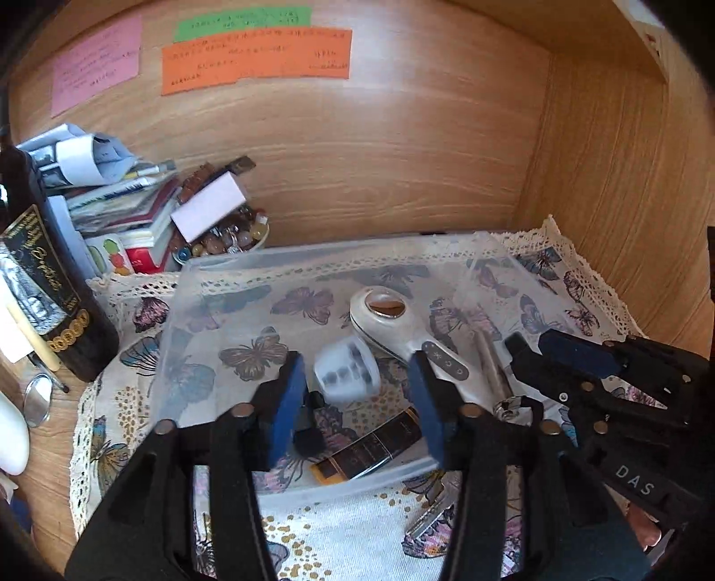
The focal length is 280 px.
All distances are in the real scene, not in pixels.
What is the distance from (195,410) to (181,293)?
8.3 cm

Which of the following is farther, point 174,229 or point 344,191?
point 344,191

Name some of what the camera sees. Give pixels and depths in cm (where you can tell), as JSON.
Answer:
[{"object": "clear plastic bin", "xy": [313, 253]}, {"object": "dark wine bottle", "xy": [49, 277]}, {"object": "blurred translucent white jar", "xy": [346, 373], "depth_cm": 15.7}, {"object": "silver metal tube", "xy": [489, 367], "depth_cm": 19.8}, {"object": "dark flat box", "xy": [376, 447], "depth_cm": 14.4}]

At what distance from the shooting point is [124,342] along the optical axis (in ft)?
0.60

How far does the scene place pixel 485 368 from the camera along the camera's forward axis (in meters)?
0.20

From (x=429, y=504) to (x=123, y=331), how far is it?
295 mm

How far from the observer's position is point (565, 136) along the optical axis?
0.27 m

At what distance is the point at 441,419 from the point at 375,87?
0.32 m

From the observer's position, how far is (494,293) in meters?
0.28

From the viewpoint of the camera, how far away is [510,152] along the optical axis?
34.0 cm

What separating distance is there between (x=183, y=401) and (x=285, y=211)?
24.1cm

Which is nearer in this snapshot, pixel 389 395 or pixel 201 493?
pixel 201 493

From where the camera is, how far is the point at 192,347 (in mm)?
193

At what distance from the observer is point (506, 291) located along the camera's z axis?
0.935 ft

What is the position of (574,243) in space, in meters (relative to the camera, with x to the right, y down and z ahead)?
(0.319, -0.067, 0.307)

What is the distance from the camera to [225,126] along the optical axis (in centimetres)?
23.2

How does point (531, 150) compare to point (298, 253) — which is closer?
point (298, 253)

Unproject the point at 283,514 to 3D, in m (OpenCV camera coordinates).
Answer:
(-0.043, 0.130, 0.114)
